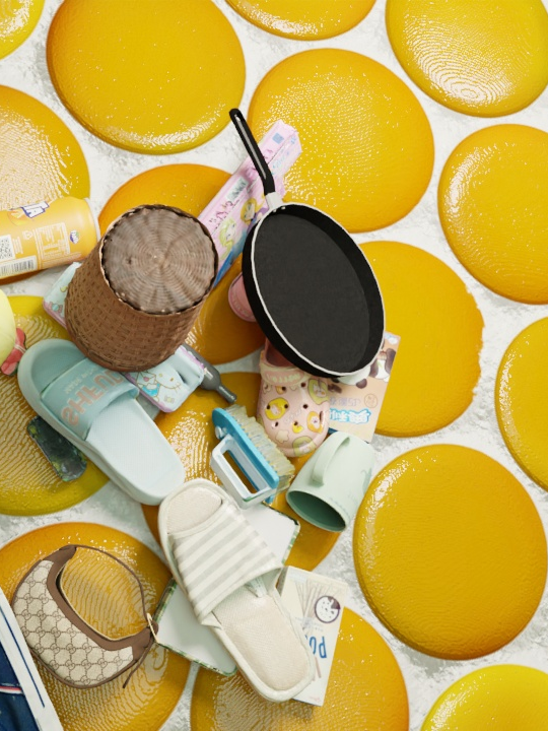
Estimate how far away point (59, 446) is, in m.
1.095
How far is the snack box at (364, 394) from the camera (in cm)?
120.5
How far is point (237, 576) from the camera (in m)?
1.035
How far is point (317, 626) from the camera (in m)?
1.114
